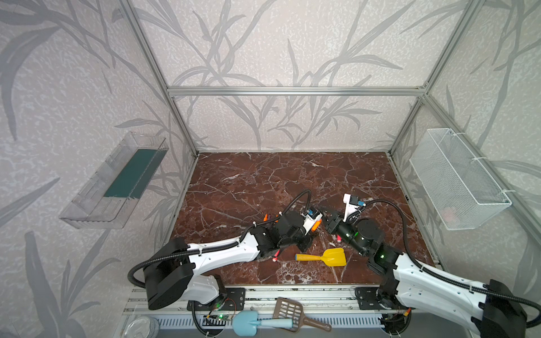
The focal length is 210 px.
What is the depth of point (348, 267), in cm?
83.0
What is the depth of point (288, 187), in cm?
108.2
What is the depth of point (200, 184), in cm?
109.1
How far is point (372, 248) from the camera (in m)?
0.577
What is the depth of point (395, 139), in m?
1.207
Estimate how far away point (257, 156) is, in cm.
122.2
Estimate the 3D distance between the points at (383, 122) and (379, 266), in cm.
81.7
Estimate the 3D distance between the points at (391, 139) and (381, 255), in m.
0.835
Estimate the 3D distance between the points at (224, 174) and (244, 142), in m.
0.232
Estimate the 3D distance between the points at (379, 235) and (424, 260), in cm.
47.1
